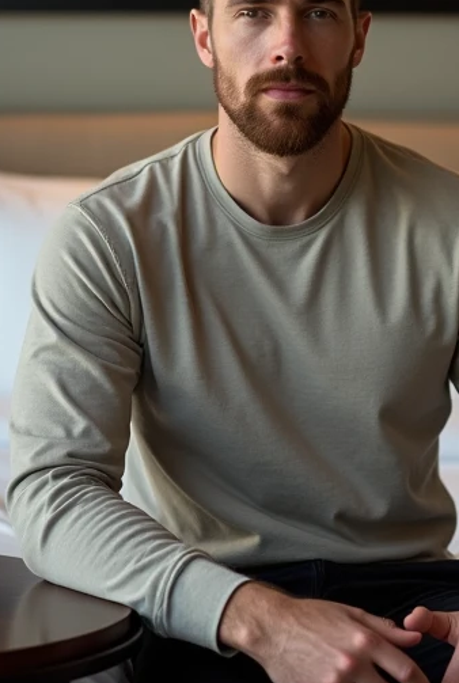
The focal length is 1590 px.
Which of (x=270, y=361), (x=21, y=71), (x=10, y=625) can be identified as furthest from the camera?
(x=21, y=71)

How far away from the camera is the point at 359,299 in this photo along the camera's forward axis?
184 centimetres

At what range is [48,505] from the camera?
5.63ft

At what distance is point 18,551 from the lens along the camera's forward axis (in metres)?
2.19

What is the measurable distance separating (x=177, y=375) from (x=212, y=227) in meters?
0.18

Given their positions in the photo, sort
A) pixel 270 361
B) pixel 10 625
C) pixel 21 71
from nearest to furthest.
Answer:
pixel 10 625 < pixel 270 361 < pixel 21 71

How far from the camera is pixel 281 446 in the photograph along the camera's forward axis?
1.82 m

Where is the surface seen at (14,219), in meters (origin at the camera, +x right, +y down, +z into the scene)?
(-0.42, -0.24, 3.14)

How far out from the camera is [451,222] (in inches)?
74.1

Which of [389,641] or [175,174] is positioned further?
[175,174]

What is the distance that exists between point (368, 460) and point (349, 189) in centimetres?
33

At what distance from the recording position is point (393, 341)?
72.1 inches

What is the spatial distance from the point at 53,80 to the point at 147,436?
6.14 feet

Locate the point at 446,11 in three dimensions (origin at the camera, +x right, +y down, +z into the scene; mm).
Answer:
(486, -740, 3504)

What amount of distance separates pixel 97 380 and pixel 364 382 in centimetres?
31

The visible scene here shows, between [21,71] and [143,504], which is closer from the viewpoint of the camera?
[143,504]

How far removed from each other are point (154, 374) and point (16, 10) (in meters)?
1.93

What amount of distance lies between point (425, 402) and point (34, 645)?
0.61 metres

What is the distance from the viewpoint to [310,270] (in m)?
1.85

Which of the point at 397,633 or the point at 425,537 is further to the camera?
the point at 425,537

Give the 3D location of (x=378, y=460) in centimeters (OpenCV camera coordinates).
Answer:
(17, 14, 185)

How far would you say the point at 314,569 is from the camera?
1830mm

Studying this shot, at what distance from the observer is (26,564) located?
69.9 inches
